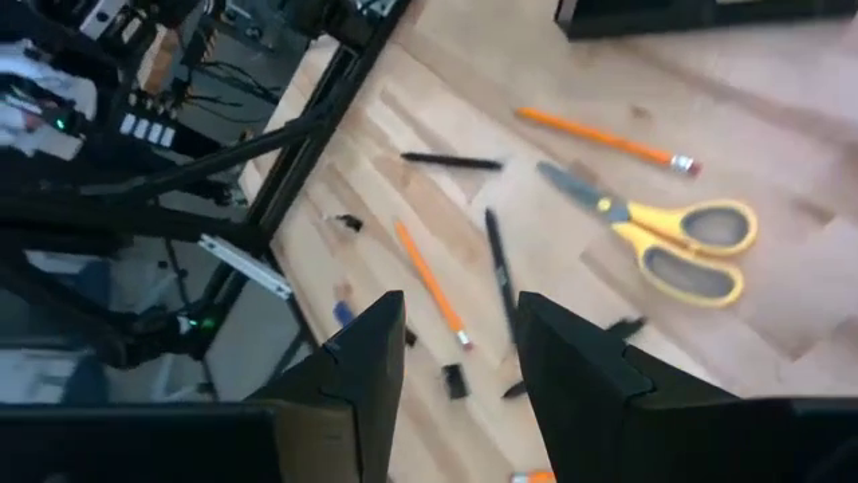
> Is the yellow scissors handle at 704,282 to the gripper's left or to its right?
Compared with the jaws, the yellow scissors handle at 704,282 is off to the right.
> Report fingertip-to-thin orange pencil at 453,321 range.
The distance separating the thin orange pencil at 453,321 from the fingertips is 351 mm.
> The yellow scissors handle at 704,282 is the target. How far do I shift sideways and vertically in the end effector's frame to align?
The sideways and vertical offset from the gripper's axis to the yellow scissors handle at 704,282 is 191 mm right and 86 mm down.
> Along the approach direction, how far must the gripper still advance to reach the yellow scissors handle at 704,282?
Measured along the approach axis, the fingertips are short of the yellow scissors handle at 704,282 by 189 mm.
